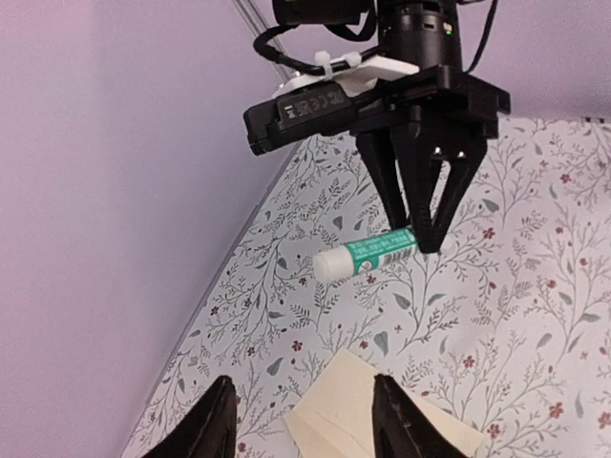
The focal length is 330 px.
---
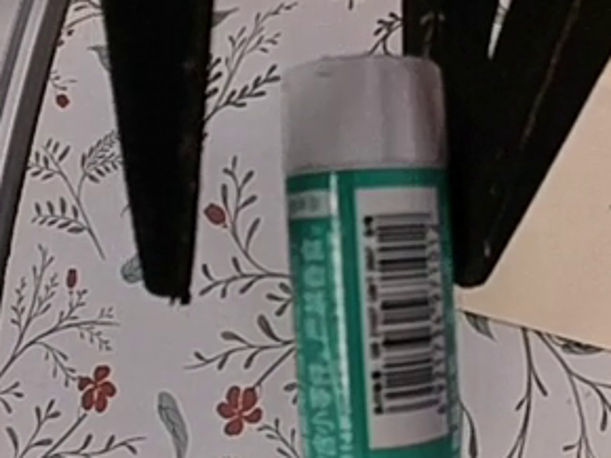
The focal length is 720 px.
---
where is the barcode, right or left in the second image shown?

Right

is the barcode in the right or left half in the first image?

Right

